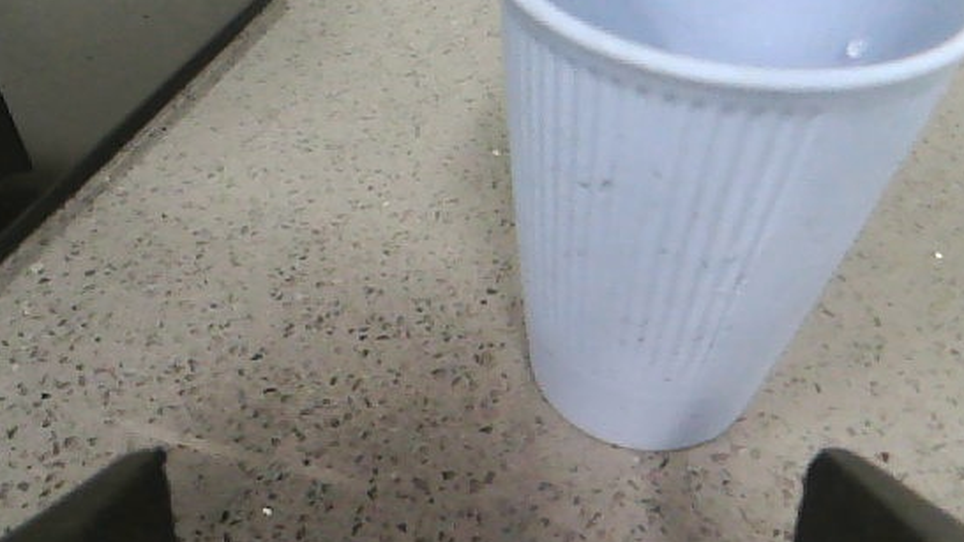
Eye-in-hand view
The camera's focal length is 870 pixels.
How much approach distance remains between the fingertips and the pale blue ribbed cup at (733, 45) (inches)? About 3.6 inches, forward only.
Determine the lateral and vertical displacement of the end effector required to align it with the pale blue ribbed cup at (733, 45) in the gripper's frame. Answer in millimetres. Shift 48 millimetres to the right and 52 millimetres up.
